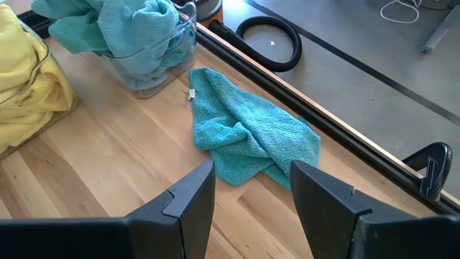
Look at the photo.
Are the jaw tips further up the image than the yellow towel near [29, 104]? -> no
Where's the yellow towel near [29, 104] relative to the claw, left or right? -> left
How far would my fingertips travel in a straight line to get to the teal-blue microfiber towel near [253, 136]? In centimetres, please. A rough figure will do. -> about 25 centimetres
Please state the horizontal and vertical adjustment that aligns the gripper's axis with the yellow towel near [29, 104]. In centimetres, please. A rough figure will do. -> 31 centimetres to the left / 3 centimetres down
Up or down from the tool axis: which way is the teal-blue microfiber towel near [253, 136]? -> down
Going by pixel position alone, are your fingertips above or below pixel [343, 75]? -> below
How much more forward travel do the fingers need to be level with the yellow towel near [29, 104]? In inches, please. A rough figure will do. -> about 9 inches
